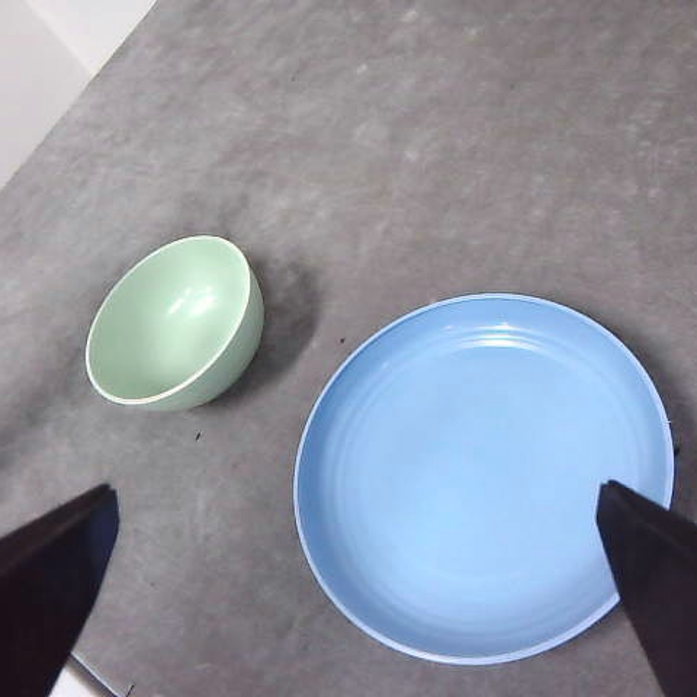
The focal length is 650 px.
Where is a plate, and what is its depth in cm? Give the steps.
Position in the image: (484, 471)
Endpoints: (387, 646), (572, 310)
Span in the image = √((572 − 387)² + (646 − 310)²) = 384 px
Real span ≈ 19.5 cm
Depth = focal length × real span ÷ span in the image = 650 × 19.5 ÷ 384 = 33.0 cm
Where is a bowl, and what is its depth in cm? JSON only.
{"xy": [173, 324], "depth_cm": 50.5}
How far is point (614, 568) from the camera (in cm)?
11.4
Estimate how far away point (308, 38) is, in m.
0.65
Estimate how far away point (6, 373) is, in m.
0.58
